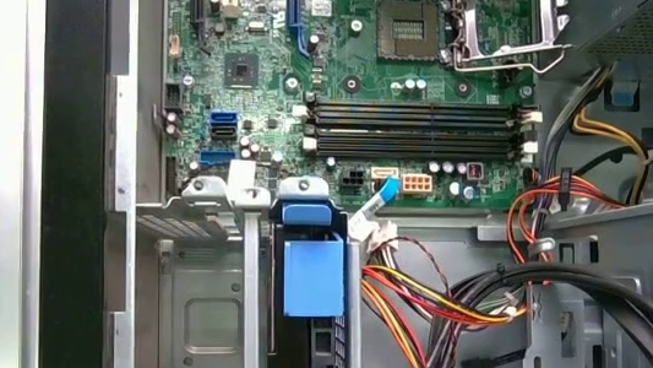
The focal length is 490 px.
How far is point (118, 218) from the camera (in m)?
0.156
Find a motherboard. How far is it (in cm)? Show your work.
Pixel: (309, 64)
Edges: (167, 82), (533, 82)
Size in the image = 533 − 167 = 366 px
Real size ≈ 24.5 cm
Depth = focal length × real size / size in the image = 490 × 24.5 / 366 = 32.8 cm
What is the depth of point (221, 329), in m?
0.323
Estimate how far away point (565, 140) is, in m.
0.339
